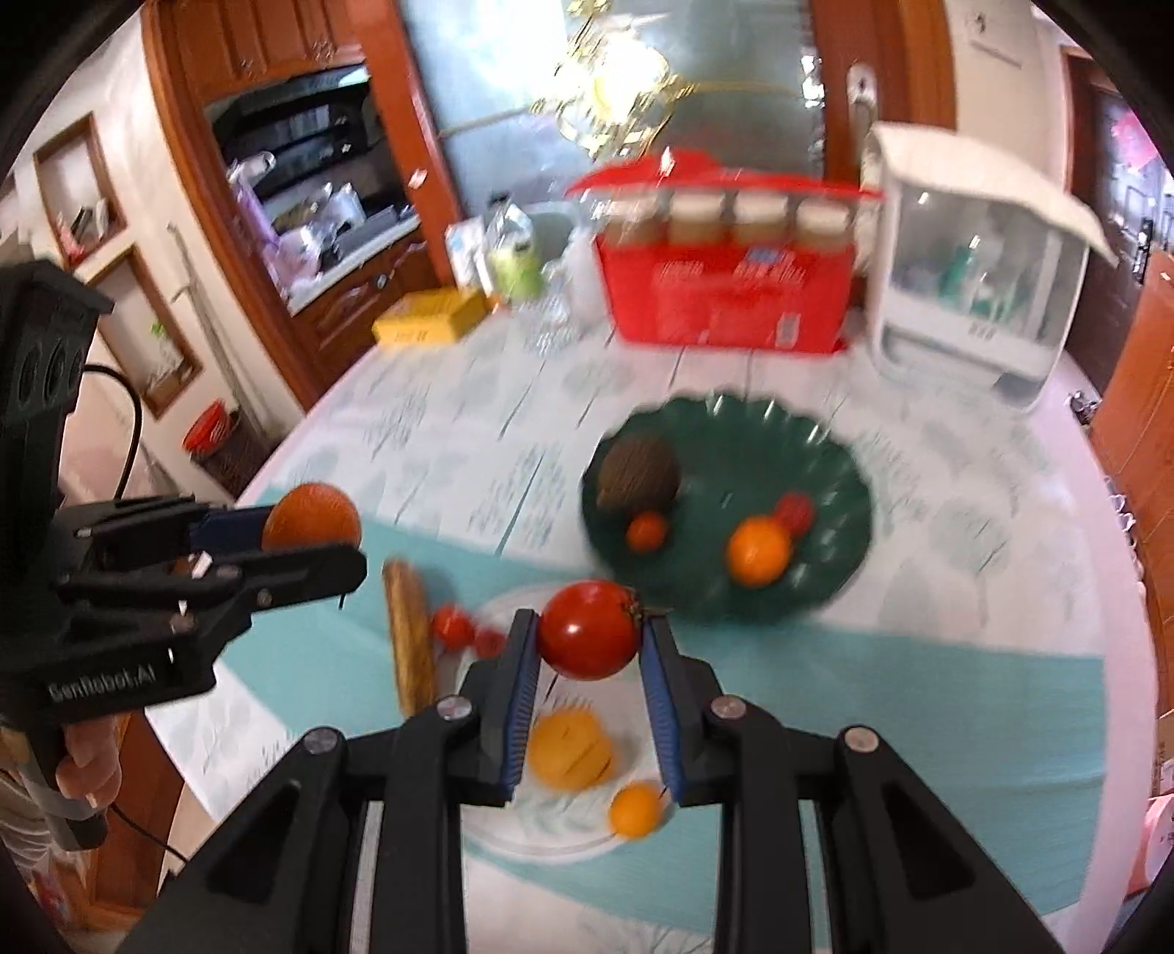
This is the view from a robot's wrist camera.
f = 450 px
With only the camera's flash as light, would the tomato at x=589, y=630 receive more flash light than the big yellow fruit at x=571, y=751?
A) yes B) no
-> A
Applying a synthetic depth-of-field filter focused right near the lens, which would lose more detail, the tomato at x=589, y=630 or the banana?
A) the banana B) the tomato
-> A
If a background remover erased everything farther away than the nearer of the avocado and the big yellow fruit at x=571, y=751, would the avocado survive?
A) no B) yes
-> A
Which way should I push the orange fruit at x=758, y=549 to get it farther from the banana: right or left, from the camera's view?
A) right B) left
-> A
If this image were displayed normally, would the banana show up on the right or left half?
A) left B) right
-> A
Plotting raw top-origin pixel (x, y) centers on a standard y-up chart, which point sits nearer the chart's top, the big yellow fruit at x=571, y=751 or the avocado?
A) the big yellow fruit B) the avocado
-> A
